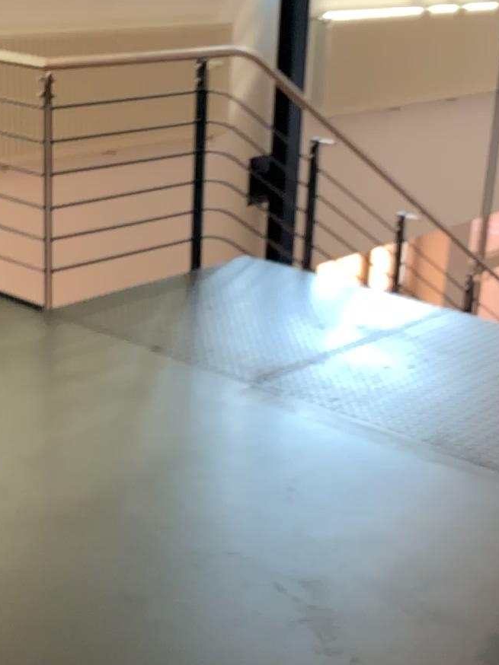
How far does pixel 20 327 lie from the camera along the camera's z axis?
15.5ft

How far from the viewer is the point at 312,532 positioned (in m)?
3.25

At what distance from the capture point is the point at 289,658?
2680mm

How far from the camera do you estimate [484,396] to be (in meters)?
4.26

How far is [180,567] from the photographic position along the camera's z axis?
120 inches

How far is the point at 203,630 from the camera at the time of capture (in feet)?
9.09

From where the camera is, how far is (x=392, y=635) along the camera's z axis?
2790mm

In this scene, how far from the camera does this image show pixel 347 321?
4.90m

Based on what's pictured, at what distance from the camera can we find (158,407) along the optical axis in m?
4.01
